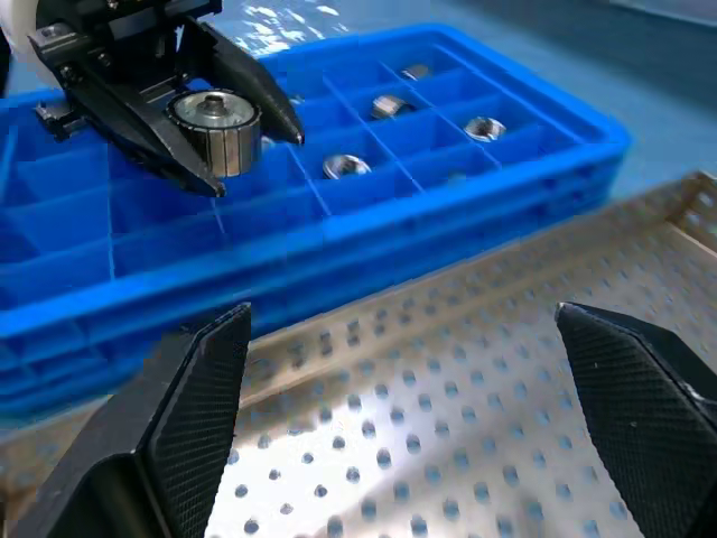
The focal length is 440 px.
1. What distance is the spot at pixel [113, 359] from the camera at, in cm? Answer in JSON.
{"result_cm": 19.3}
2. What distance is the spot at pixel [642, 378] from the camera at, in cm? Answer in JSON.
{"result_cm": 7.2}
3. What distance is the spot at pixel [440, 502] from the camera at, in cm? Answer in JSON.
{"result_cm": 17.6}
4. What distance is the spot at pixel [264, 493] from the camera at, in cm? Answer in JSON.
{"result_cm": 17.8}
